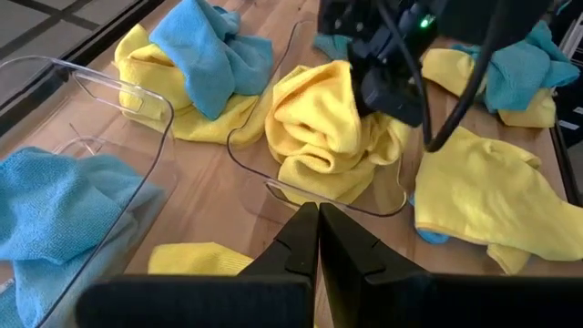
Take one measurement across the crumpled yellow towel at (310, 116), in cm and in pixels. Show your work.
Real size: about 16.5 cm
Edge pixels: (278, 82), (370, 181)
Size in the image = sqrt((370 - 278)^2 + (181 - 82)^2) = 135 px
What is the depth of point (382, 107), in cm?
23.8
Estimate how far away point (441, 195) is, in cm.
33.7
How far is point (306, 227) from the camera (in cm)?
8.2
